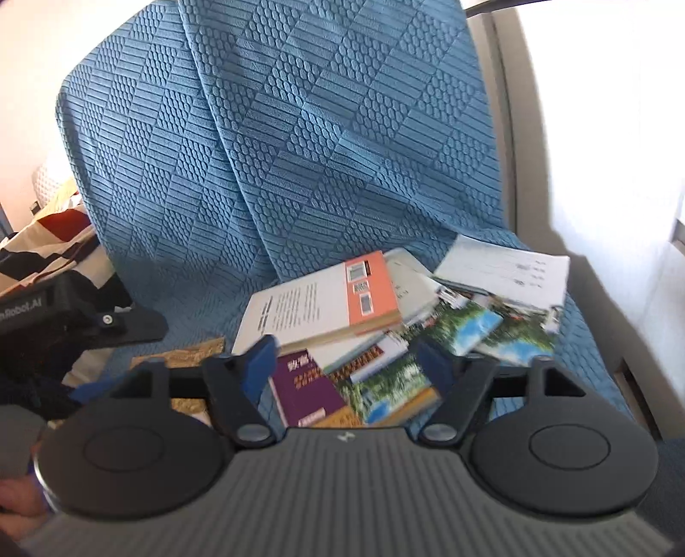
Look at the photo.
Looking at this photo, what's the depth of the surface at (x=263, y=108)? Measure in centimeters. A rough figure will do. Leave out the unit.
35
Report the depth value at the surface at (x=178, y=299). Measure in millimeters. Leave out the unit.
531
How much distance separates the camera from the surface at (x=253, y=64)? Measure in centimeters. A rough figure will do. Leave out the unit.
32
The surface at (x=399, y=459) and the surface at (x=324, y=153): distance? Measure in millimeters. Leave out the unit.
374
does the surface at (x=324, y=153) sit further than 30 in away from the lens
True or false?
False
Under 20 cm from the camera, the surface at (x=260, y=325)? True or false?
False
